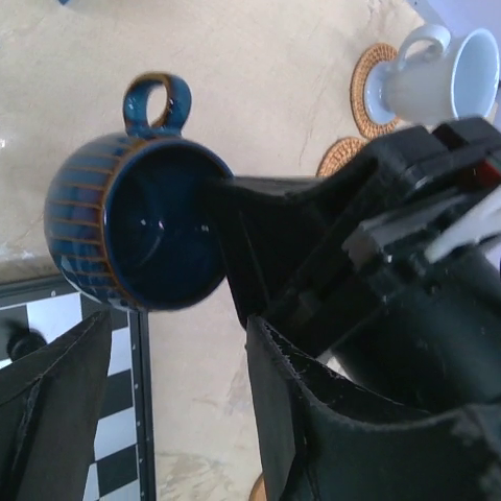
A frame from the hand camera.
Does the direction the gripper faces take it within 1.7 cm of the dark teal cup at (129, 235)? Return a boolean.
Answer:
False
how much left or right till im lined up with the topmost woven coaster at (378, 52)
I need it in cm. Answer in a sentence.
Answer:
The side-to-side move that centers the gripper on the topmost woven coaster at (378, 52) is 20.2 cm to the right.
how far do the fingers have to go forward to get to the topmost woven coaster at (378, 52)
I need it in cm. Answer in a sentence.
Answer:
Moving straight along its axis, the tool tip reaches the level of the topmost woven coaster at (378, 52) after 36.8 cm.
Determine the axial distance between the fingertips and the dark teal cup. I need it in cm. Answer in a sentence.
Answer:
The approach depth from the fingertips to the dark teal cup is about 5.8 cm.
